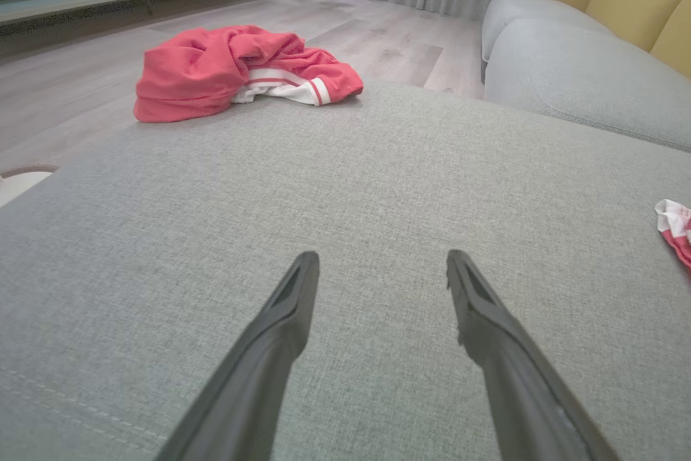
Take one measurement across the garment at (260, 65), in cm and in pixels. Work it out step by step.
Real size ≈ 19.5 cm
Edges: (140, 79), (335, 58)
Apparent size = √((335 - 140)² + (79 - 58)²) = 196 px
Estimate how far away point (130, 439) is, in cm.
14.3
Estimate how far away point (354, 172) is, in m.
0.26
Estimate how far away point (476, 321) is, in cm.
8.0
